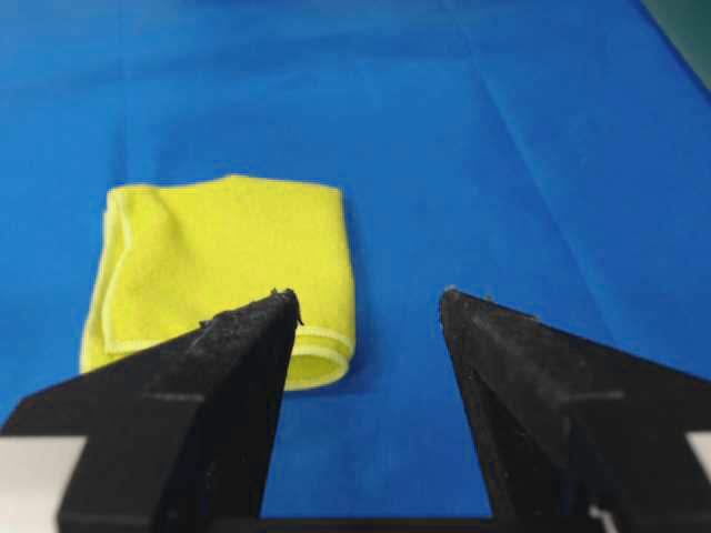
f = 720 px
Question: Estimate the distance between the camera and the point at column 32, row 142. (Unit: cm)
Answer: Roughly 50.7 cm.

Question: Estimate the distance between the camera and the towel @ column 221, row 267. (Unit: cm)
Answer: Roughly 42.7 cm.

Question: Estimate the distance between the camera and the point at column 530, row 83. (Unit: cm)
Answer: Roughly 56.4 cm.

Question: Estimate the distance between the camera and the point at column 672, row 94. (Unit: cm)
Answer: Roughly 55.9 cm.

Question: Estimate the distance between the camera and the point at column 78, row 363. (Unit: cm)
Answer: Roughly 38.9 cm.

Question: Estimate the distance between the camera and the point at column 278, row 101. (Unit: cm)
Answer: Roughly 54.3 cm.

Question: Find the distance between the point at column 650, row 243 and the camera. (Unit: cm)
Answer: Its depth is about 45.9 cm.

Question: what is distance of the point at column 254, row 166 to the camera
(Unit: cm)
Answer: I'd estimate 49.6 cm.

